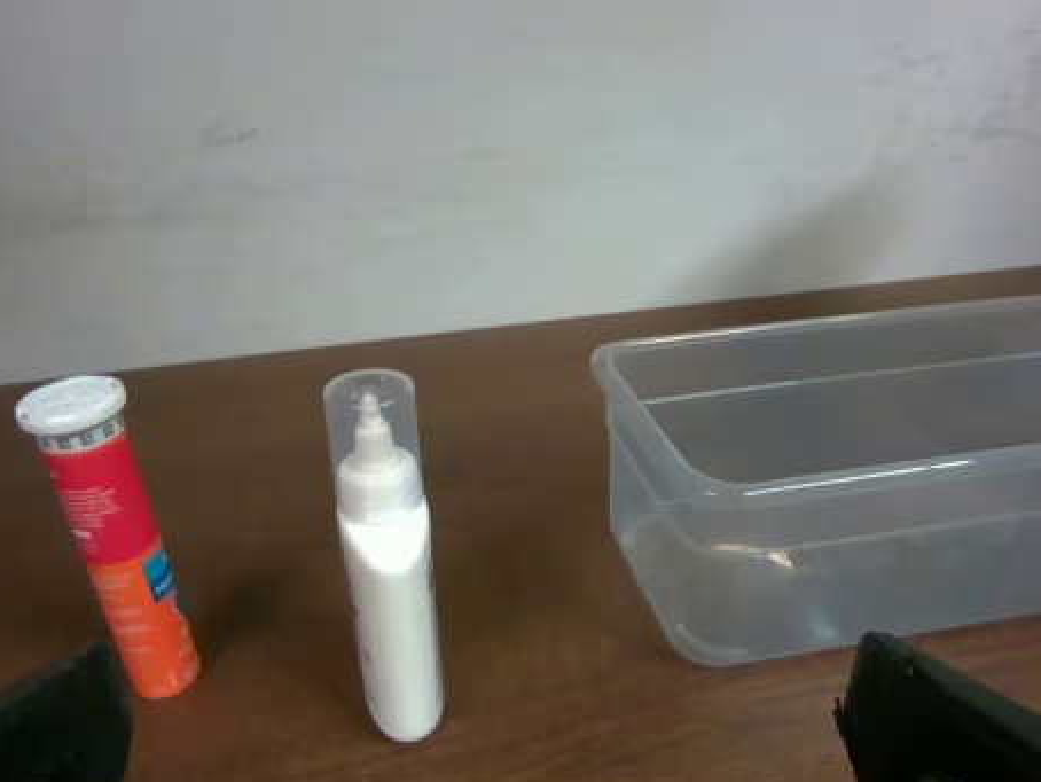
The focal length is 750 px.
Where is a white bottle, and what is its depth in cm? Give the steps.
Location: (390, 615)
Endpoints: (346, 560), (429, 552)
Size in pixels = sqrt((429 - 346)**2 + (560 - 552)**2) = 83 px
True size ~ 2.7 cm
Distance = focal length * true size / size in pixels = 750 * 2.7 / 83 = 24.4 cm
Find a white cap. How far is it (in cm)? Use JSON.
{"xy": [69, 404], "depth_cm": 25.0}
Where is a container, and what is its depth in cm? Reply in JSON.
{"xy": [932, 468], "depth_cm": 26.9}
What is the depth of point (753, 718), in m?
0.293
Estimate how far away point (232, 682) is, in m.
0.319
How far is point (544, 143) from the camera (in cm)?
58.6
